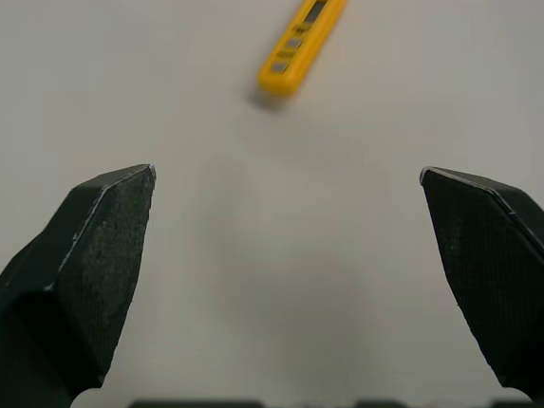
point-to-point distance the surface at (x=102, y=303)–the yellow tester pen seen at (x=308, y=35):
0.146m.
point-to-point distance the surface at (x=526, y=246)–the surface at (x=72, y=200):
0.079m.
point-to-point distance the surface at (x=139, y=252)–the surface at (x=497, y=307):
0.074m.
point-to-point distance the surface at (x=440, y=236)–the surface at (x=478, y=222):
0.016m.
